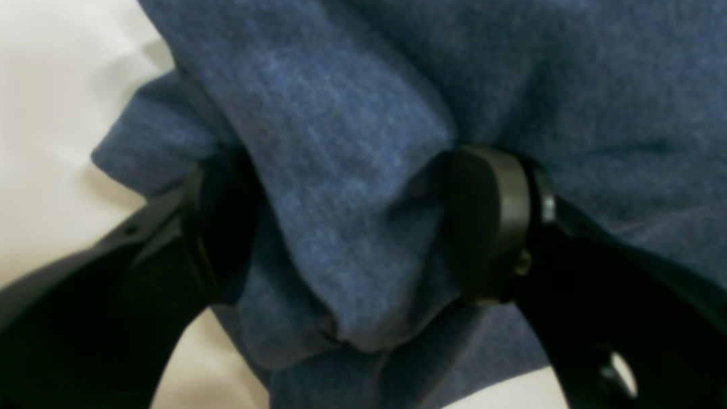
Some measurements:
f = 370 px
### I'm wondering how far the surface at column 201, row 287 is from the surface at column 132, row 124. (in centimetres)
5.8 cm

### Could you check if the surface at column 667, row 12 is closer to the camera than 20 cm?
Yes

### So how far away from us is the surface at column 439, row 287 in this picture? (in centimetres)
9.7 cm

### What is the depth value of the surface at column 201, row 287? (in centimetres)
8.5 cm

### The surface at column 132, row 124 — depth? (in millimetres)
109 mm

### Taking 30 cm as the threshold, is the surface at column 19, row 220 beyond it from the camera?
No

